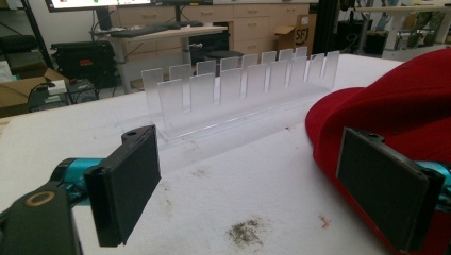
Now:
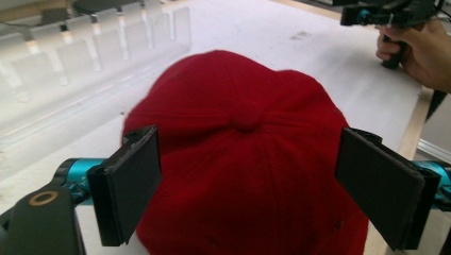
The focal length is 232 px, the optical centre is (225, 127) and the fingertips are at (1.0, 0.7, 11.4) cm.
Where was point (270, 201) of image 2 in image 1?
out of view
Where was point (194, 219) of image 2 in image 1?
out of view
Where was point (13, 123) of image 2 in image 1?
[201, 123]
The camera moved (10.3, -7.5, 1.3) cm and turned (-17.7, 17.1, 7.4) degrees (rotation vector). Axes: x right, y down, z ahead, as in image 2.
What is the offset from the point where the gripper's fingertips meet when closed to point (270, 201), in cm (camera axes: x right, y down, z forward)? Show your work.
Match in image 1: out of view, so can't triangulate
Estimated depth ≈ 11.2 cm
Right of the camera = (x - centre x) × depth / focal length = (270 - 225) × 11.2 / 232 = 2.2 cm
Down from the camera = (y - centre y) × depth / focal length = (201 - 127) × 11.2 / 232 = 3.6 cm
From the fingertips = (right, down, depth) - fingertips = (2.2, 3.6, 11.2) - (1.0, 0.7, 11.4) = (1.2, 2.9, -0.2) cm
Would the fingertips close on that exact spot? no
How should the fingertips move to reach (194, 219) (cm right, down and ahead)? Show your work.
Match in image 1: out of view, so can't triangulate
Estimated depth ≈ 11.8 cm
Right of the camera = (x - centre x) × depth / focal length = (194 - 225) × 11.8 / 232 = -1.6 cm
Down from the camera = (y - centre y) × depth / focal length = (219 - 127) × 11.8 / 232 = 4.7 cm
From the fingertips = (right, down, depth) - fingertips = (-1.6, 4.7, 11.8) - (1.0, 0.7, 11.4) = (-2.6, 4.0, 0.4) cm
Would the fingertips close on that exact spot? no
